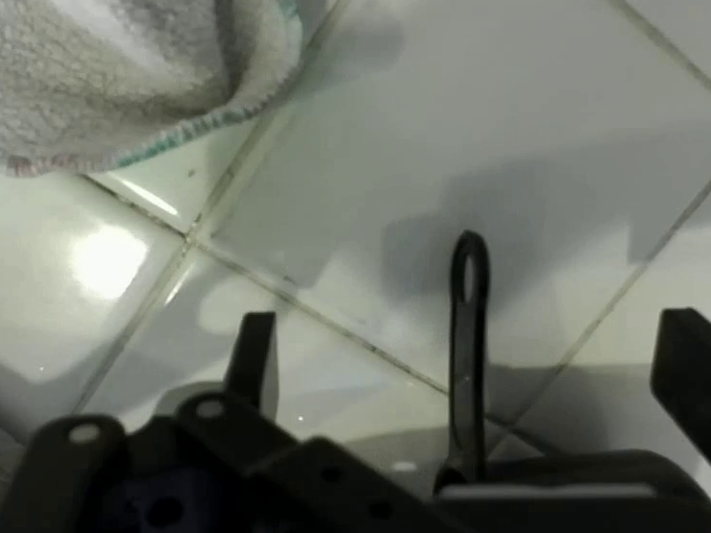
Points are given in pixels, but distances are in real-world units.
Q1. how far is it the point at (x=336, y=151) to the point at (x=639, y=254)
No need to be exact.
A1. Close to 0.09 metres.

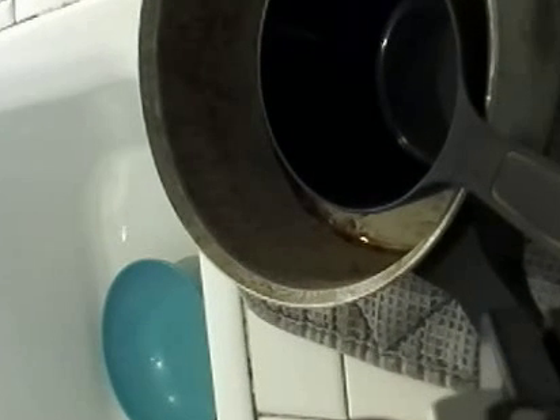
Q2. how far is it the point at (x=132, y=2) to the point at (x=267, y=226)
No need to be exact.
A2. Close to 0.17 metres.

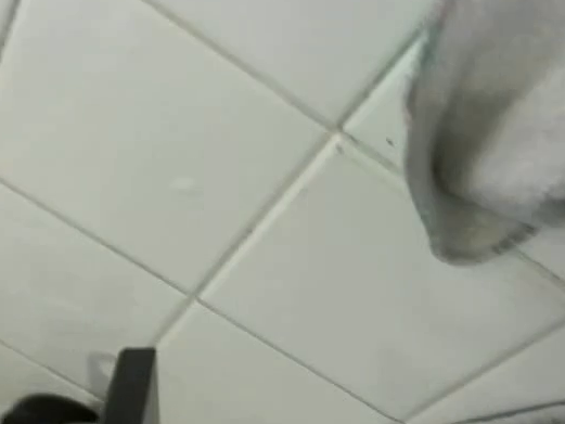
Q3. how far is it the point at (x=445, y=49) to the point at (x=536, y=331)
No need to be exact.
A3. Close to 0.13 metres.

